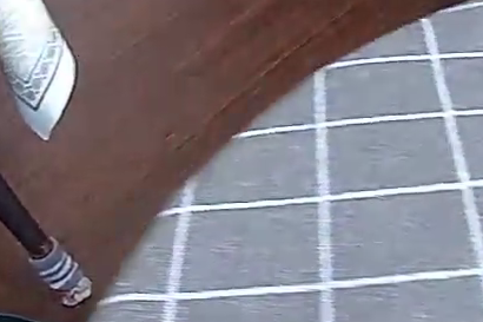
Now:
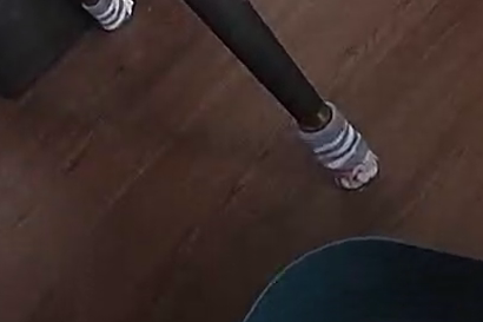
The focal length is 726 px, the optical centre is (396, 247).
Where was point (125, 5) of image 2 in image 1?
out of view
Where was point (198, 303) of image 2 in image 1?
out of view
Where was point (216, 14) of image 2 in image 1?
out of view
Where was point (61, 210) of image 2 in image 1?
out of view
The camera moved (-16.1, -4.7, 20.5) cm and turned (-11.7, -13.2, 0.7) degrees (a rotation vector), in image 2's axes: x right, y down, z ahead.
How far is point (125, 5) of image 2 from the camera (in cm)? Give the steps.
In image 1: out of view, so can't triangulate
Depth by eye ≈ 96.7 cm
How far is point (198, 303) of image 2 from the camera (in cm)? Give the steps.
In image 1: out of view, so can't triangulate
Depth by eye ≈ 68.4 cm
